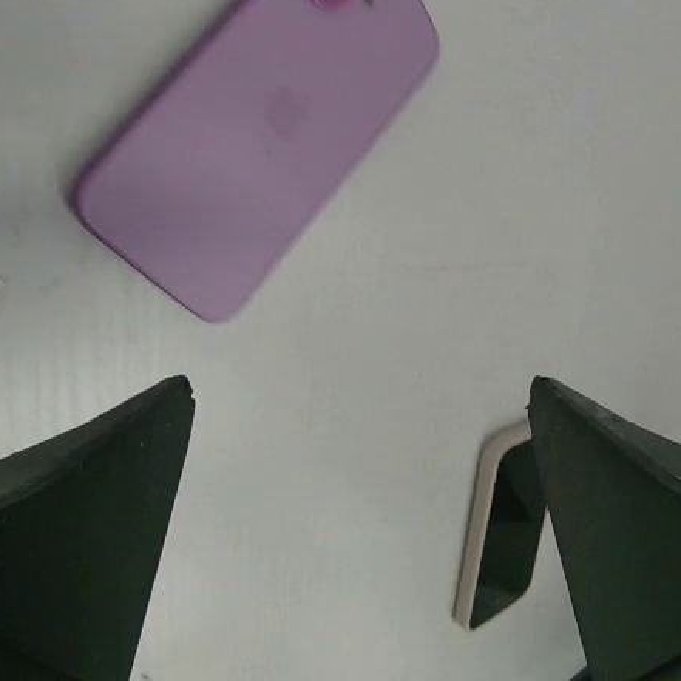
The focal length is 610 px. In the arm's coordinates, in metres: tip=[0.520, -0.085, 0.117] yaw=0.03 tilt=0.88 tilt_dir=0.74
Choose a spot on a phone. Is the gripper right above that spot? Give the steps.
Phone: at (203, 190)
Spot straight below the gripper: (194, 305)
Gap right in the picture ≈ 0.007 m
Gap up in the picture ≈ 0.038 m
Picture right, in the arm's axes = (cos(yaw), sin(yaw)) = (cos(0.03), sin(0.03)) = (1.000, 0.030)
Picture up, in the arm's axes = (-sin(yaw), cos(yaw)) = (-0.030, 1.000)
Move = gap right · picture right + gap up · picture up = 0.007 · (1.000, 0.030) + 0.038 · (-0.030, 1.000) = (0.006, 0.038) m
Target = tip + move = (0.520, -0.085) + (0.006, 0.038) = (0.526, -0.047) m
Distance to move = √(0.006² + 0.038²) = 0.038 m
Lined up (within 0.02 m)? 0.038 ≥ 0.02, so no
